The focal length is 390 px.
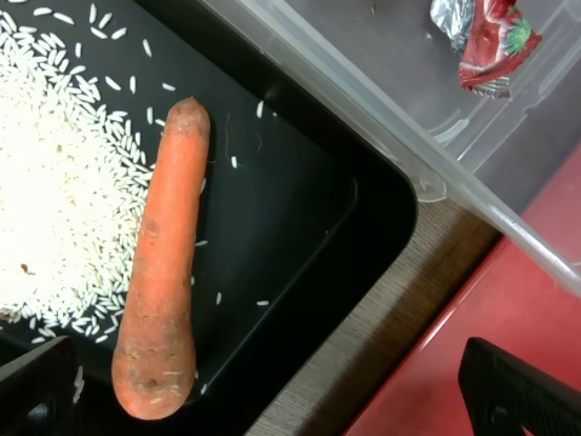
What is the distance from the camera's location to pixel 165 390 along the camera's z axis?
0.171 m

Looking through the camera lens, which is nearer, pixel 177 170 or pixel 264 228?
pixel 177 170

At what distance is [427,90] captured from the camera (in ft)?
0.621

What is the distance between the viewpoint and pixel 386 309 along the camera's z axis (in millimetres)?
233

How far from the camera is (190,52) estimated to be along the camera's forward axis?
6.34 inches

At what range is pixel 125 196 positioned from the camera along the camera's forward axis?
174 millimetres

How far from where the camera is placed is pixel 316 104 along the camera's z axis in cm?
14.7

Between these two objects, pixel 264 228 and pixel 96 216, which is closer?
pixel 96 216

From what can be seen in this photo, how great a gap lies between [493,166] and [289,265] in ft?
0.385

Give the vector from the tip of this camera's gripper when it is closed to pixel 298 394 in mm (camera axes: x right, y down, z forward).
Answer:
(10, 75, 146)

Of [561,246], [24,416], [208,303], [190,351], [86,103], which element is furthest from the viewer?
[561,246]

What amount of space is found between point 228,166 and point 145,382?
10.2cm

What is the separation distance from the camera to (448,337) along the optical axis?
0.810 ft

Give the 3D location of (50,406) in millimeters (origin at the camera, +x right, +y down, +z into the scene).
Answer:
(-52, 41, 82)

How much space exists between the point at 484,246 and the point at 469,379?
15.8 cm

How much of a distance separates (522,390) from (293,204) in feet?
0.436

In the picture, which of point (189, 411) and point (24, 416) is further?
point (189, 411)

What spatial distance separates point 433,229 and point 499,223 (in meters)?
0.126

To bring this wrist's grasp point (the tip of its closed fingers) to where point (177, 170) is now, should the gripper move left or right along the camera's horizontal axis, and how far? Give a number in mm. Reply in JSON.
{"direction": "left", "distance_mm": 41}

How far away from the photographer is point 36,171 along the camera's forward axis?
161 millimetres

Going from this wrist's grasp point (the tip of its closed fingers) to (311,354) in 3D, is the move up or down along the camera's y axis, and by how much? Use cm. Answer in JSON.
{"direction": "down", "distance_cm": 2.7}

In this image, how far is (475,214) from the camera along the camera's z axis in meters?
0.224

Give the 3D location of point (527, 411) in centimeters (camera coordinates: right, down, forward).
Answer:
(4.4, 3.6, 7.4)

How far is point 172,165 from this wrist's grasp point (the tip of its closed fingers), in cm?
9.4

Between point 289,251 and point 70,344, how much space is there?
0.124 metres

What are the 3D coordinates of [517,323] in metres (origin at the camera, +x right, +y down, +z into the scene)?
(0.145, 0.068, 0.255)

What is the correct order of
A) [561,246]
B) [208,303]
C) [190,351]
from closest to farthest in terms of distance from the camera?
[190,351]
[208,303]
[561,246]
